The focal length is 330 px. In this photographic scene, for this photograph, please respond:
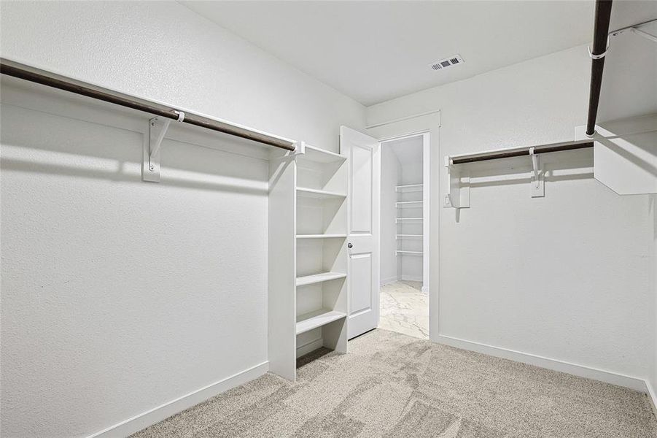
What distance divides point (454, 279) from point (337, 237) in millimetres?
1138

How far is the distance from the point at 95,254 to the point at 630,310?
3.28 metres

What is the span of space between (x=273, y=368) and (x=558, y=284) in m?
2.23

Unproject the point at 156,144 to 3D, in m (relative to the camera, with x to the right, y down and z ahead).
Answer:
(-0.92, -0.40, 1.77)

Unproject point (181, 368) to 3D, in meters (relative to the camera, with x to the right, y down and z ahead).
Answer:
(-0.87, 0.88, 1.95)

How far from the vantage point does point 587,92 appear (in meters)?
2.39

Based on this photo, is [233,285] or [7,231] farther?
[233,285]

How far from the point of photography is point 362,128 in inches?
141

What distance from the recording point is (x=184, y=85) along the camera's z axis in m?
2.00

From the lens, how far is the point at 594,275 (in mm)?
2350

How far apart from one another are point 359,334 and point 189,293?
73.1 inches

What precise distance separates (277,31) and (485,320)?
2.80 metres

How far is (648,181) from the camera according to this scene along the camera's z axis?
5.14ft

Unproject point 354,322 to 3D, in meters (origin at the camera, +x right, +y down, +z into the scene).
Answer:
(0.26, 1.00, 3.20)

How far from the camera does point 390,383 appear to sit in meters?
2.26

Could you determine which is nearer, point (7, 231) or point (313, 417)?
point (7, 231)

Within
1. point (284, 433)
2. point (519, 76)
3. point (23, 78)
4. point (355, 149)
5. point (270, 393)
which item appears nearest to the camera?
point (23, 78)

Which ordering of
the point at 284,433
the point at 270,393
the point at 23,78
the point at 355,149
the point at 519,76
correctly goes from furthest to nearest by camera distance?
the point at 355,149 > the point at 519,76 > the point at 270,393 > the point at 284,433 > the point at 23,78

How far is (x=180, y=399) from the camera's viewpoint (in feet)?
6.30

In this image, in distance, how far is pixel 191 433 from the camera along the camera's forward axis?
172cm

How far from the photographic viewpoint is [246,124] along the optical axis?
7.71 feet

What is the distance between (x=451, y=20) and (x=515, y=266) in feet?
6.25

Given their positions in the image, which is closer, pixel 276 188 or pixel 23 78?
pixel 23 78
